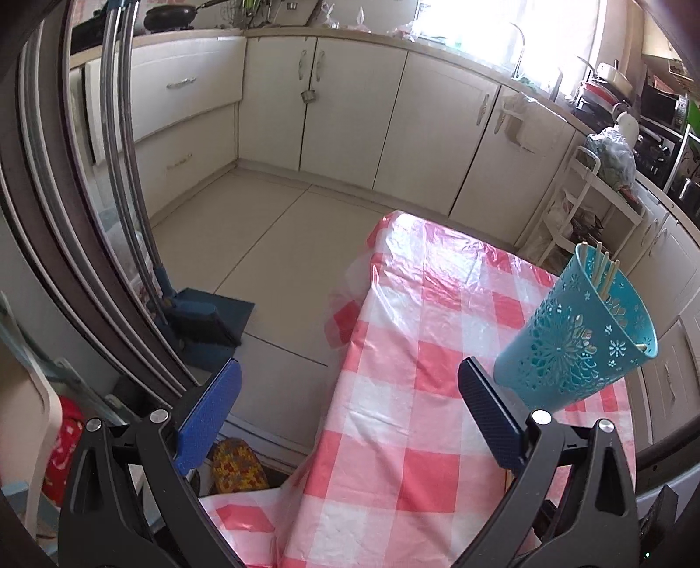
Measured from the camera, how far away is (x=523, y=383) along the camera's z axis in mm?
204

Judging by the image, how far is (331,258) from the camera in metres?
0.958

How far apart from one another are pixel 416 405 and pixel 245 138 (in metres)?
1.378

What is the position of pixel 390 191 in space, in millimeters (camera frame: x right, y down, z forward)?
(194, -419, 1167)

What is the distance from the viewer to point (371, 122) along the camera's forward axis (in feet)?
3.149

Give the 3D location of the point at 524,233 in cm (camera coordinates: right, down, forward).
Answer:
(82.1, -23.6, 104.8)

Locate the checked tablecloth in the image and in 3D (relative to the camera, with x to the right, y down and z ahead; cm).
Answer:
(419, 437), at (6.1, 13.1, 19.8)

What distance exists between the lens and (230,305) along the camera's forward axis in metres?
0.736

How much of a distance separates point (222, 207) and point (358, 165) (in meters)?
0.626

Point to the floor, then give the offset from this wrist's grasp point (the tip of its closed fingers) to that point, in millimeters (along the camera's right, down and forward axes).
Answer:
(262,244), offset (-312, -178, 811)

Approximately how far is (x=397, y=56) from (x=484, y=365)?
105.5cm

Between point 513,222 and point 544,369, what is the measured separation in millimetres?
1102

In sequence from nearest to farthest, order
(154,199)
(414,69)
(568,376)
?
(568,376), (414,69), (154,199)

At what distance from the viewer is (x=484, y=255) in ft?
1.288

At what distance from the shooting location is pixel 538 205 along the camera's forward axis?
939mm

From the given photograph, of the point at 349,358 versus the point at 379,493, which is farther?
the point at 349,358

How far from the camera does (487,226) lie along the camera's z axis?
3.660 ft

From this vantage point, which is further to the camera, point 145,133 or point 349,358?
point 145,133

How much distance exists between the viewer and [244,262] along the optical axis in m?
0.870
